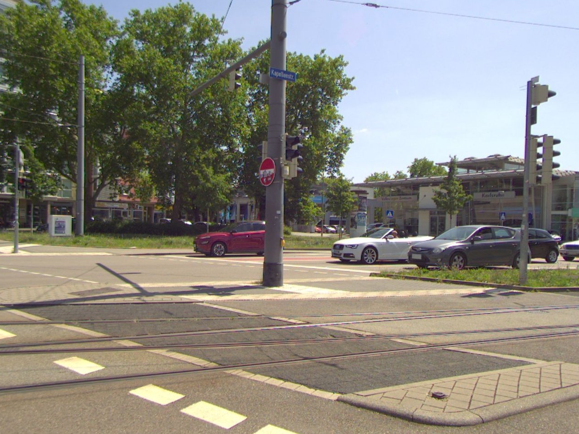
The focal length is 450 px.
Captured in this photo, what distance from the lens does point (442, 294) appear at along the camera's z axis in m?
9.28

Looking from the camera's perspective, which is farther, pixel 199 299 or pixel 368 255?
pixel 368 255

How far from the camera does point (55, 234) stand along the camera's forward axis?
934 inches

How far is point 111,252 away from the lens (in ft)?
60.2

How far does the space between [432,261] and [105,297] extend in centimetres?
1026

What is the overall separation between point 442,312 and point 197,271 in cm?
636

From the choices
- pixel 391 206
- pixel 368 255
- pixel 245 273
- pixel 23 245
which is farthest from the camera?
pixel 391 206

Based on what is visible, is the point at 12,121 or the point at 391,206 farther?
the point at 391,206

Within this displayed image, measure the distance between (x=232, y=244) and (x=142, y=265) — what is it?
708 centimetres

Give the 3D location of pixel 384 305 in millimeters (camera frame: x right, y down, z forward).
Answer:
(1650, 1495, 7994)

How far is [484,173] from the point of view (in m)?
53.0

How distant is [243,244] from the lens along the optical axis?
2003 cm

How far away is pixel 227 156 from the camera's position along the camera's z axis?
39.7m

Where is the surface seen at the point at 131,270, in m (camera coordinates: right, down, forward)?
(-4.10, 1.33, 11.36)

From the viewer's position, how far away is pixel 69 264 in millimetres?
12540

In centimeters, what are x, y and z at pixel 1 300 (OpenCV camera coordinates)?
(-460, 128, 684)

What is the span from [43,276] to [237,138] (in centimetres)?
3259

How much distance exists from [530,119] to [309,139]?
30.1m

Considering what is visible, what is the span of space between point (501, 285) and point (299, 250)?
40.9 ft

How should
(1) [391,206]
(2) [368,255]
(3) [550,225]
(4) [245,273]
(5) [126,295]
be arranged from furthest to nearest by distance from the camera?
(3) [550,225], (1) [391,206], (2) [368,255], (4) [245,273], (5) [126,295]

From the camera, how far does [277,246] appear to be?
9817 millimetres

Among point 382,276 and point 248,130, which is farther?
point 248,130

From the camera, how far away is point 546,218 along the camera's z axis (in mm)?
51515
